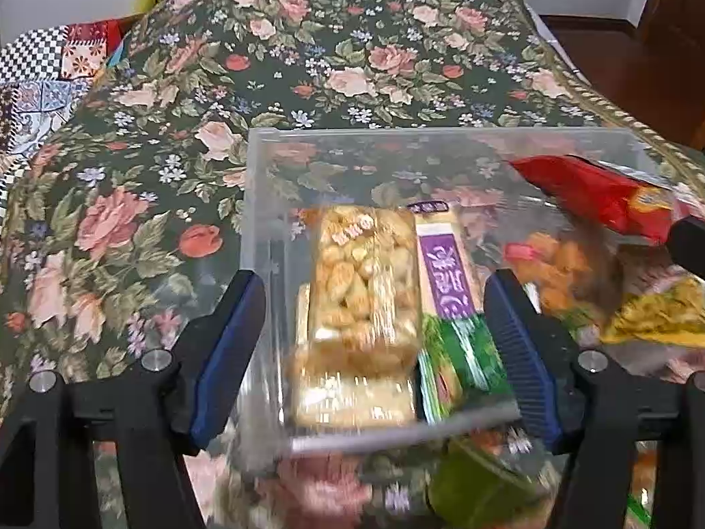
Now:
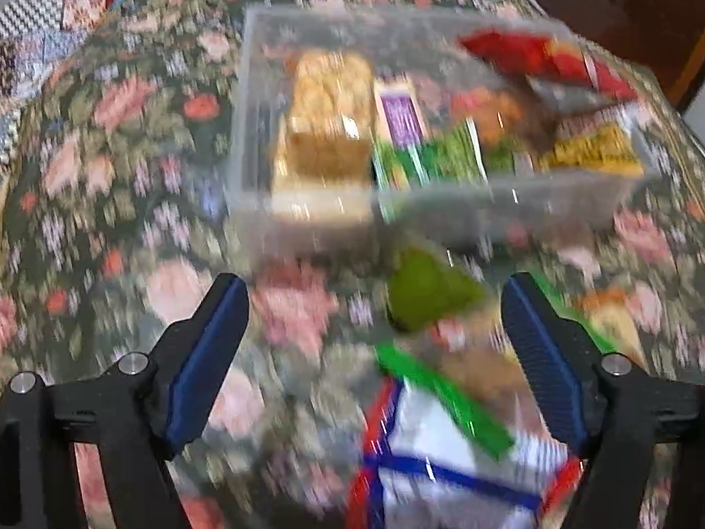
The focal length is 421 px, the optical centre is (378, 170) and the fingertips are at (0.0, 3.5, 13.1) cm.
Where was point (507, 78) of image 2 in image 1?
[572, 219]
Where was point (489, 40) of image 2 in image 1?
[549, 168]
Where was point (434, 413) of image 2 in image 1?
out of view
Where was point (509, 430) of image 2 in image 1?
out of view
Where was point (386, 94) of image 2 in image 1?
[426, 234]
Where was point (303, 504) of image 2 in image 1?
out of view
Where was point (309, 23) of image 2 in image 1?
[328, 138]
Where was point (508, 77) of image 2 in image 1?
[573, 218]
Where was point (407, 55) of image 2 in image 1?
[447, 169]
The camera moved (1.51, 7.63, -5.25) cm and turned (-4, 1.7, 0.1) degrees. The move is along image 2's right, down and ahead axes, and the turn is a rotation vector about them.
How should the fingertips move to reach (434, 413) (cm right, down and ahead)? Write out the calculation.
Match in image 1: out of view, so can't triangulate
Depth by eye: about 15.8 cm
Right of the camera: about 2.4 cm
Down from the camera: about 10.4 cm
Offset = (right, down, depth) - fingertips = (2.4, 10.4, 15.8) - (0.0, 3.5, 13.1) = (2.4, 6.9, 2.7) cm
Would the fingertips close on that exact spot? no
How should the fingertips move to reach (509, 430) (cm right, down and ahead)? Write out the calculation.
Match in image 1: out of view, so can't triangulate
Depth by eye: about 14.1 cm
Right of the camera: about 5.3 cm
Down from the camera: about 10.6 cm
Offset = (right, down, depth) - fingertips = (5.3, 10.6, 14.1) - (0.0, 3.5, 13.1) = (5.3, 7.1, 1.0) cm
Would the fingertips close on that exact spot? no
